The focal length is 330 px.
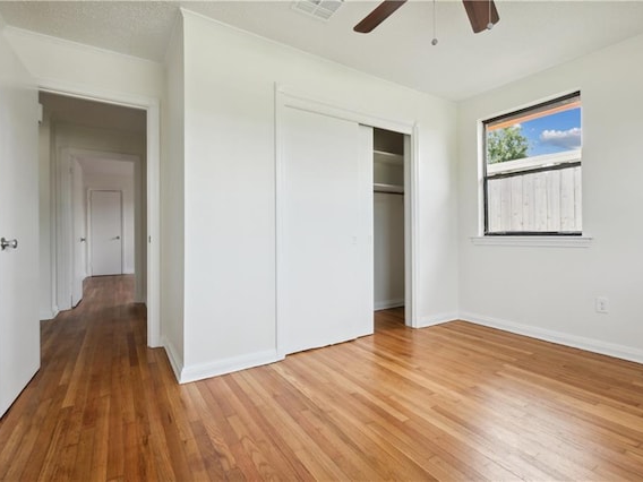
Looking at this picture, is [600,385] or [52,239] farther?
[52,239]

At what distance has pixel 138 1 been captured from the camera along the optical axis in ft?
6.74

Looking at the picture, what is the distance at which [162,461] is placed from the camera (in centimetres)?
138

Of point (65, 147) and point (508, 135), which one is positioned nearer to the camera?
point (508, 135)

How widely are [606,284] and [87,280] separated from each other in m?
8.65

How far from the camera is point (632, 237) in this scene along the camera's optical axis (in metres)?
2.61

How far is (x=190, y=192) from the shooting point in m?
2.17

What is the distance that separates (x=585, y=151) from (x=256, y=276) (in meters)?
2.89

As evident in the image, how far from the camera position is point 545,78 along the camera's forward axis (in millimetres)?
3103

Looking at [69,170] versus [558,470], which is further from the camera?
[69,170]

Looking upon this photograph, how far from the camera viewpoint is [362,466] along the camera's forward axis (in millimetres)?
1372

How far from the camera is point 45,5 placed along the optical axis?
2.07 metres

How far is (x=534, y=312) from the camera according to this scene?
3200 millimetres

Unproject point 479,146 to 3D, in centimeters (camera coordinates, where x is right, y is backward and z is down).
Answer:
(170, -365, -102)

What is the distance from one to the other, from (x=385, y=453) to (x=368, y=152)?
8.14 feet

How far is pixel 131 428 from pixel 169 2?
247cm

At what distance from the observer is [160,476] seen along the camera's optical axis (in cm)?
129

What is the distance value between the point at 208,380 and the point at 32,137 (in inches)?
79.0

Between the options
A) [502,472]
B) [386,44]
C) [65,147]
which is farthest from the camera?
[65,147]

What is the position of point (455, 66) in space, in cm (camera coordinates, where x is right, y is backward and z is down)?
(119, -299, -156)

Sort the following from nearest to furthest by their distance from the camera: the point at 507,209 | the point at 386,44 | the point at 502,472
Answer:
the point at 502,472
the point at 386,44
the point at 507,209

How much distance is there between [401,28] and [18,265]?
9.59 feet

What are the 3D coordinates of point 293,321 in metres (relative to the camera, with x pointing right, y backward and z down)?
(-0.23, -2.70, 0.66)
